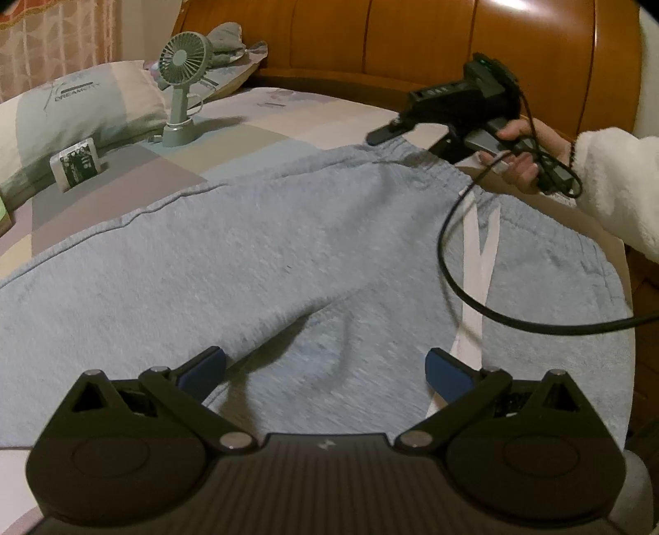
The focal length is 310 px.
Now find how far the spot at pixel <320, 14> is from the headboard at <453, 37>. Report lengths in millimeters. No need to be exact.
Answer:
374 mm.
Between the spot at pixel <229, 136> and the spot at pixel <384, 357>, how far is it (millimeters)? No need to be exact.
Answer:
451 mm.
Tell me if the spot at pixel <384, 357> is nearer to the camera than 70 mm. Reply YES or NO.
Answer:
NO.
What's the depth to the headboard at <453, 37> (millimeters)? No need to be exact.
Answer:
451 mm.
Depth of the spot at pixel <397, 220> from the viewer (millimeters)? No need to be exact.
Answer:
262 mm.
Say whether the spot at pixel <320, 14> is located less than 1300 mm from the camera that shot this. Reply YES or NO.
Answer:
YES.
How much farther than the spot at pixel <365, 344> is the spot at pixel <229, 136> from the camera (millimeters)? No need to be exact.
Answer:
286 mm.
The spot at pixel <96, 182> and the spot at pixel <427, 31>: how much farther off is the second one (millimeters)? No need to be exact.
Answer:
111 mm.
